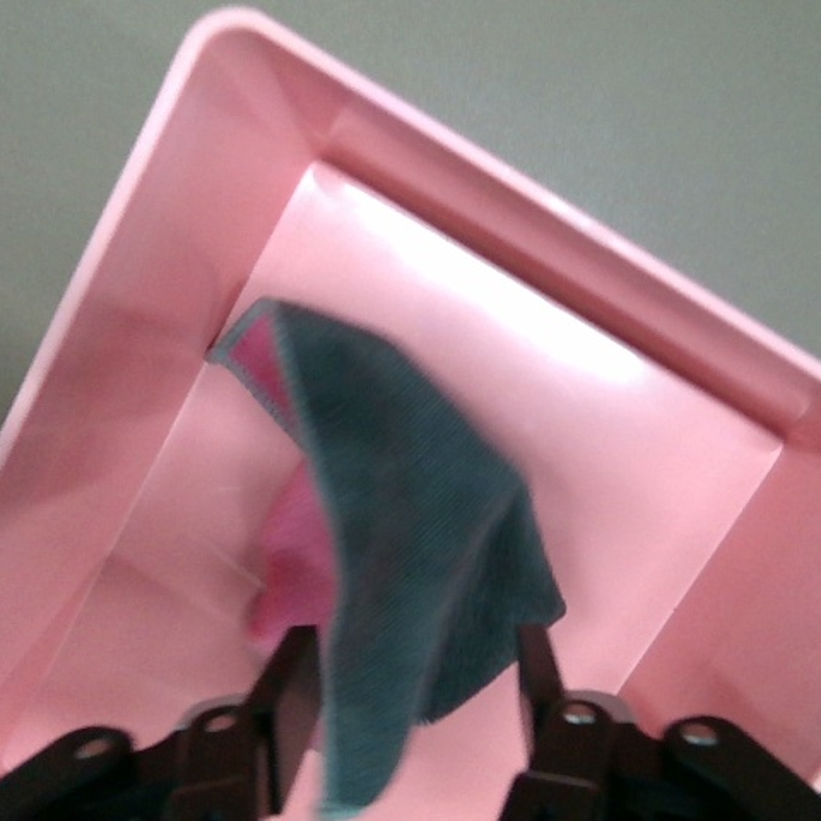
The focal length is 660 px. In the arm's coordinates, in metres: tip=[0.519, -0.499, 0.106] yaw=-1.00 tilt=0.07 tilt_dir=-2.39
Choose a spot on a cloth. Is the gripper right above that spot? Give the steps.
Cloth: pixel (442, 565)
Going straight down, the gripper lands at: (426, 556)
Error right in the picture ≈ 0.005 m
Error up in the picture ≈ -0.005 m
Picture right, in the arm's axes = (cos(yaw), sin(yaw)) = (cos(-1.00), sin(-1.00)) = (0.540, -0.841)
Picture up, in the arm's axes = (-sin(yaw), cos(yaw)) = (0.841, 0.540)
Move = error right × picture right + error up × picture up = 0.005 × (0.540, -0.841) + (-0.005) × (0.841, 0.540) = (-0.002, -0.007) m
Target = tip + move = (0.519, -0.499) + (-0.002, -0.007) = (0.517, -0.506) m
Distance to move = √((-0.002)² + (-0.007)²) = 0.007 m
Lined up (within 0.02 m)? 0.007 < 0.02, so yes
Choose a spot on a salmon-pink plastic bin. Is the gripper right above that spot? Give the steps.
Salmon-pink plastic bin: pixel (768, 543)
Going straight down, the gripper lands at: (426, 556)
Error right in the picture ≈ 0.132 m
Error up in the picture ≈ -0.010 m
Picture right, in the arm's axes = (cos(yaw), sin(yaw)) = (cos(-1.00), sin(-1.00)) = (0.540, -0.841)
Picture up, in the arm's axes = (-sin(yaw), cos(yaw)) = (0.841, 0.540)
Move = error right × picture right + error up × picture up = 0.132 × (0.540, -0.841) + (-0.010) × (0.841, 0.540) = (0.063, -0.116) m
Target = tip + move = (0.519, -0.499) + (0.063, -0.116) = (0.582, -0.615) m
Distance to move = √(0.063² + (-0.116)²) = 0.132 m
Lined up (within 0.02 m)? 0.132 ≥ 0.02, so no
